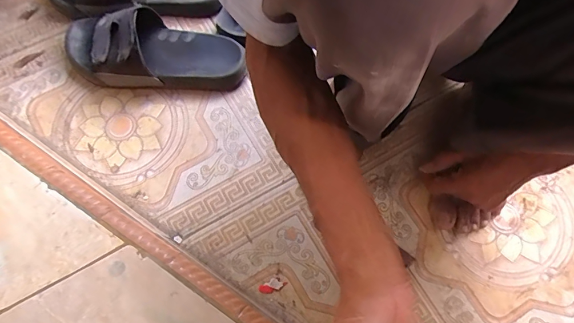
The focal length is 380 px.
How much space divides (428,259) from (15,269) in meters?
0.49

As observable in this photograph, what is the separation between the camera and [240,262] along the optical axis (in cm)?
49.4

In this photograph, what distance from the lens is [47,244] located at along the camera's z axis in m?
0.44

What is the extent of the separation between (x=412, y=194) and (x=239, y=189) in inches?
9.51

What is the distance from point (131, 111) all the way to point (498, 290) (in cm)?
57.3

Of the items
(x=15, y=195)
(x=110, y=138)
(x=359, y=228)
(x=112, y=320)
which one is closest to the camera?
(x=359, y=228)

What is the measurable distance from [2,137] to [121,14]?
0.748 feet

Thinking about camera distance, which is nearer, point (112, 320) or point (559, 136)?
point (559, 136)

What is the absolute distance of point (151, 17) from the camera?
578 millimetres

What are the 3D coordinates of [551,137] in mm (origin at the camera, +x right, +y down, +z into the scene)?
(233, -21, 321)

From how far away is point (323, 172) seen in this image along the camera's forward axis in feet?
1.06

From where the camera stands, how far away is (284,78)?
13.89 inches

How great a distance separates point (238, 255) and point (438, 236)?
0.27 metres

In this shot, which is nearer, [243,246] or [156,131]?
[243,246]

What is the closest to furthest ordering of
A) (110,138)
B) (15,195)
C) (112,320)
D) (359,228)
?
(359,228)
(112,320)
(15,195)
(110,138)

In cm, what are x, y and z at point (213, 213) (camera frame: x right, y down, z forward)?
(-10.0, 7.2, 52.0)

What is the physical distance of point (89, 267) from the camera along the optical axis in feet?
1.41

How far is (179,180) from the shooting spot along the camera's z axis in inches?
21.23

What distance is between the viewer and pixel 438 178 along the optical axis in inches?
17.87

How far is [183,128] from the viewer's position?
0.57 metres

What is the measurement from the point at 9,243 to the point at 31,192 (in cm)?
6.2

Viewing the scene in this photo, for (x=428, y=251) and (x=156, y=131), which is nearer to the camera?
(x=428, y=251)

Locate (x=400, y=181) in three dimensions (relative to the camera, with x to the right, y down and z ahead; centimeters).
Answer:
(16.1, 2.9, 52.5)
